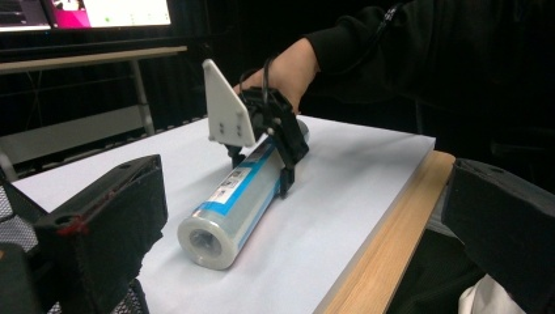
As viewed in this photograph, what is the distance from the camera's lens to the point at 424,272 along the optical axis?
0.311m

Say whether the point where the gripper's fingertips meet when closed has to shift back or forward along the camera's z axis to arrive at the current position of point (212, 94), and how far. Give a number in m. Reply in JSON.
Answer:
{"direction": "forward", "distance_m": 0.169}

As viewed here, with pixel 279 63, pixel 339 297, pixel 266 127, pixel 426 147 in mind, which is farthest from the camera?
pixel 426 147

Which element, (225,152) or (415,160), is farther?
(225,152)

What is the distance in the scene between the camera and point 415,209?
1.222 feet

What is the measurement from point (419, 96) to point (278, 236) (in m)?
0.268

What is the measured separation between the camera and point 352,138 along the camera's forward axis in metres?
0.563

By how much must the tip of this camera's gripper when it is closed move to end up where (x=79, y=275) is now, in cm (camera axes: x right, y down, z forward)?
(-4.9, 1.6, -5.7)

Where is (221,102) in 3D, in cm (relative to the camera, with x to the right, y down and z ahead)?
(-5.5, -5.4, 28.2)

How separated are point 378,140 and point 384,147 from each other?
0.098ft

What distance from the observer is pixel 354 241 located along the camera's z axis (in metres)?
0.300

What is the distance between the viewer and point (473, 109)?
37.3 cm

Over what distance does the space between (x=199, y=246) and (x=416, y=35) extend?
340mm

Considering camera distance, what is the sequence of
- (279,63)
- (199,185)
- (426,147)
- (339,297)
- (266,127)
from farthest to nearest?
(426,147) > (199,185) > (279,63) > (266,127) > (339,297)

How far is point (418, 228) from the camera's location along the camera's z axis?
34.3 centimetres

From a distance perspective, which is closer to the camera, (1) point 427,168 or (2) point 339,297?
(2) point 339,297

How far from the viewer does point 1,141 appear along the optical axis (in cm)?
147.5

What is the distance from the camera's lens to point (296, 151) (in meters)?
0.337

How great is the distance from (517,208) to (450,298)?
0.277 meters

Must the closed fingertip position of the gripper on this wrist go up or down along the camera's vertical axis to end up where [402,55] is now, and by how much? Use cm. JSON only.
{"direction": "up", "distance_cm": 13.4}

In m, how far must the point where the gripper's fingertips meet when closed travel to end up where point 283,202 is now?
0.264

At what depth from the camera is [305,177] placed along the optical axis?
430 millimetres

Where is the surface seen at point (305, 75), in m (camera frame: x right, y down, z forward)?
(0.035, -0.104, 0.360)

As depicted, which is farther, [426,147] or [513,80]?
[426,147]

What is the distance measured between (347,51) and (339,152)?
0.627 feet

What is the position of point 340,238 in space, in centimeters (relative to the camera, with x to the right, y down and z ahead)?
(6.8, 8.8, 30.5)

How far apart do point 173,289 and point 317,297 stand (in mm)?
128
